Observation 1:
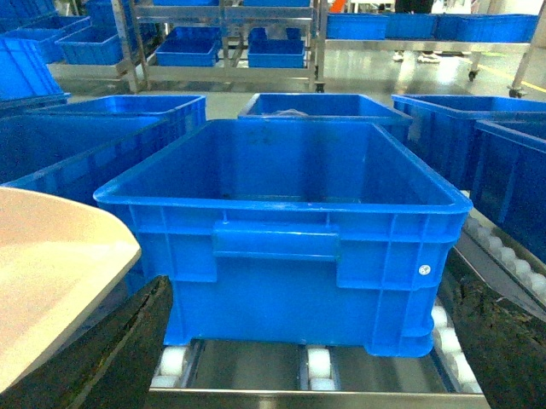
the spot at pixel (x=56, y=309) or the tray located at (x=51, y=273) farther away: the tray located at (x=51, y=273)
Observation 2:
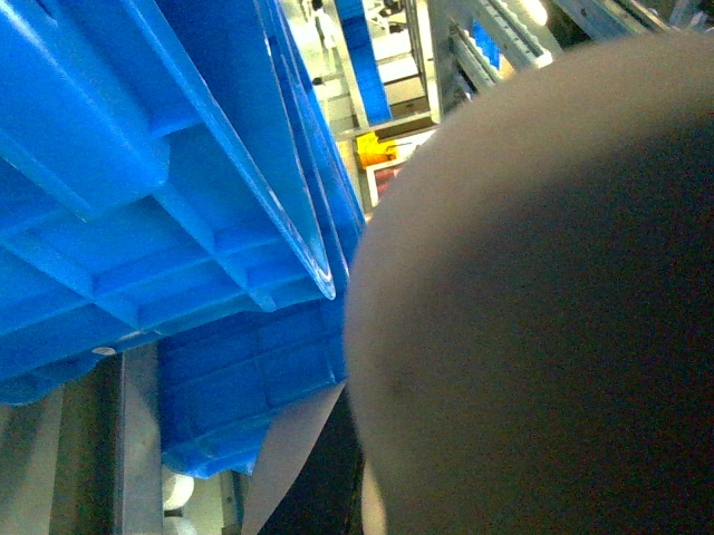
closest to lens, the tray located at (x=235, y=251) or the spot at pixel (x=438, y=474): the spot at pixel (x=438, y=474)
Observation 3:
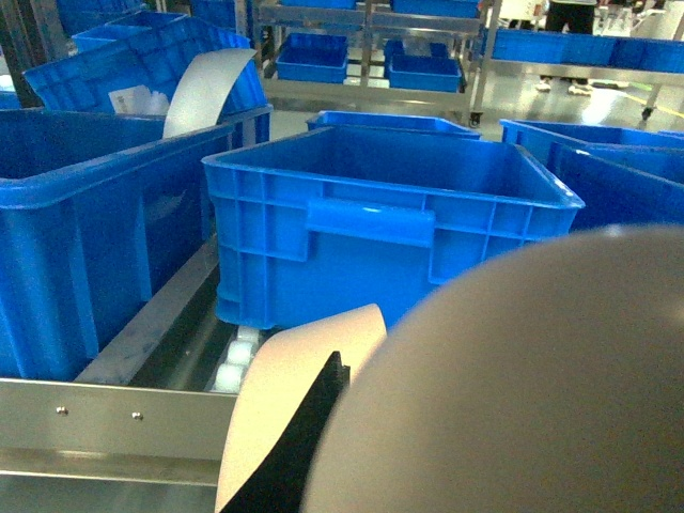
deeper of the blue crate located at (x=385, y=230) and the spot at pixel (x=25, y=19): the spot at pixel (x=25, y=19)
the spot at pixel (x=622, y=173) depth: 51.2 centimeters
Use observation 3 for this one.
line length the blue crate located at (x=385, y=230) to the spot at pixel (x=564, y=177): 49.1 centimeters
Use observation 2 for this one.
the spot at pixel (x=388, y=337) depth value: 7.2 centimeters
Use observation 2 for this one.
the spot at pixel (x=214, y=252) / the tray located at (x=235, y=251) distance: 0.7 centimeters
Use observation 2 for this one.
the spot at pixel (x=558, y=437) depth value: 5.5 centimeters
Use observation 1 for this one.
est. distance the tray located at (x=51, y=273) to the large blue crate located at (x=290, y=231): 18.4 centimeters
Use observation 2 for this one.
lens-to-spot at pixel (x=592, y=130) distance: 6.4 centimeters
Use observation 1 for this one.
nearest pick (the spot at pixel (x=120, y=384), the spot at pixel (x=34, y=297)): the spot at pixel (x=120, y=384)
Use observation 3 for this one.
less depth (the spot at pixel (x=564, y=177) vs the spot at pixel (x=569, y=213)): the spot at pixel (x=569, y=213)
